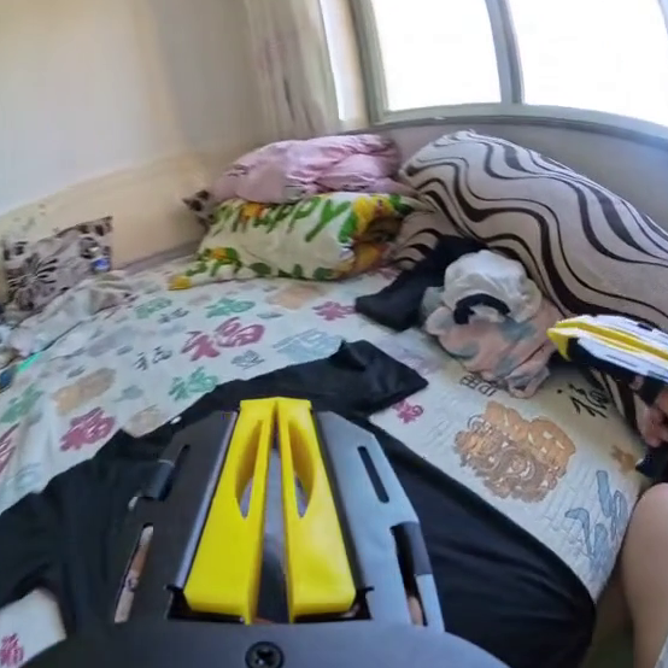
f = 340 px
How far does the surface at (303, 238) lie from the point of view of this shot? approximately 47.6 in
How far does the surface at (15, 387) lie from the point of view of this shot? approximately 30.4 in
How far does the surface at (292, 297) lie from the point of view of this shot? approximately 43.3 in
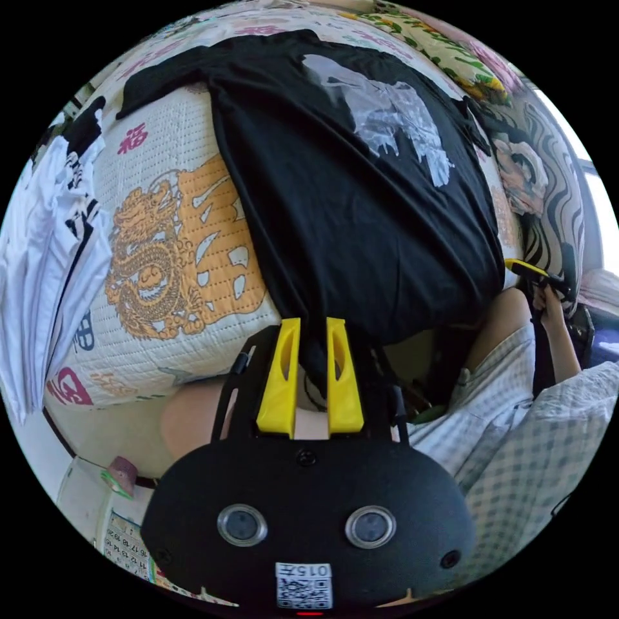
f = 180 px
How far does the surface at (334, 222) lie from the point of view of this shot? approximately 6.9 in
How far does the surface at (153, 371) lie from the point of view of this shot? approximately 6.1 in
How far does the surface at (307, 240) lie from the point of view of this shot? approximately 6.7 in
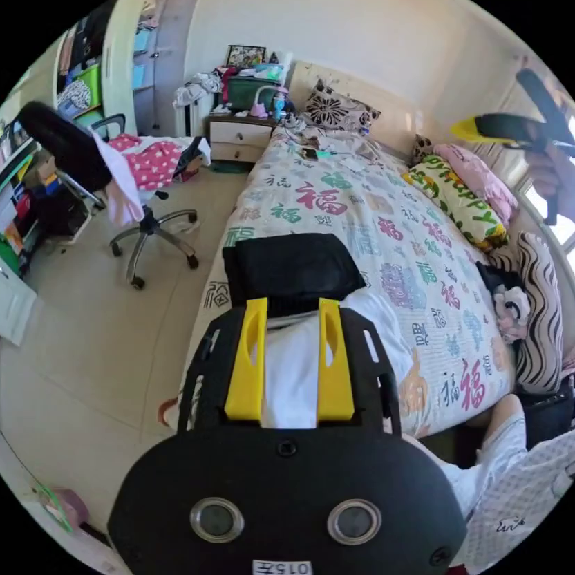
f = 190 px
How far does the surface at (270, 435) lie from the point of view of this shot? approximately 1.9 in
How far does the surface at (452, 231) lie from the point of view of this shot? approximately 38.2 in
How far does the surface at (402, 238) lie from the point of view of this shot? approximately 29.0 in
